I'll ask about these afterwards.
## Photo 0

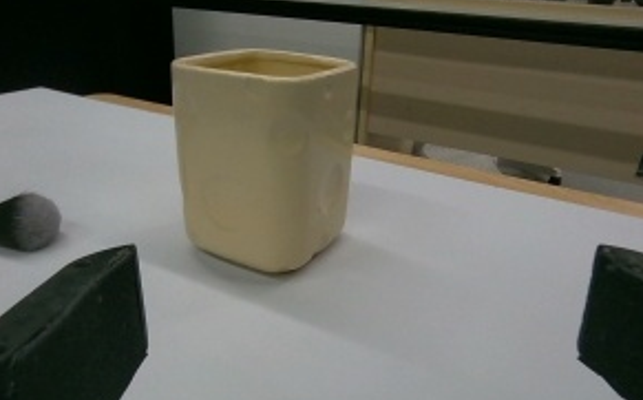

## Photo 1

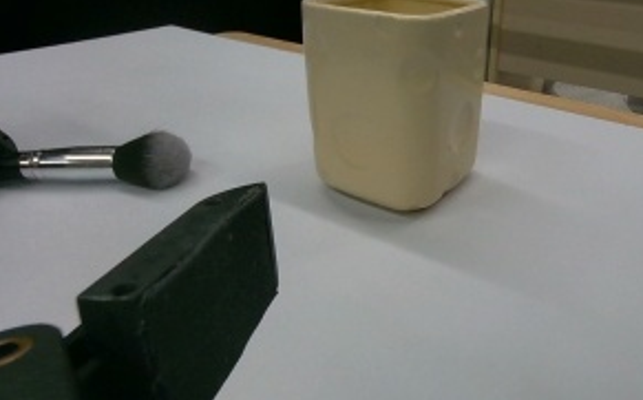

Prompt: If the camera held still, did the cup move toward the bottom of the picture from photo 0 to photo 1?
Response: no

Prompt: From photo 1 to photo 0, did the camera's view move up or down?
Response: up

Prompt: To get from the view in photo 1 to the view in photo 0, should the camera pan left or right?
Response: right

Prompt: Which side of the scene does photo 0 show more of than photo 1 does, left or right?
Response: right

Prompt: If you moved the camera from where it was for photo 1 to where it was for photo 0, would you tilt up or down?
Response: up

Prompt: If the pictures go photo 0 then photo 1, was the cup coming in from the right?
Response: no

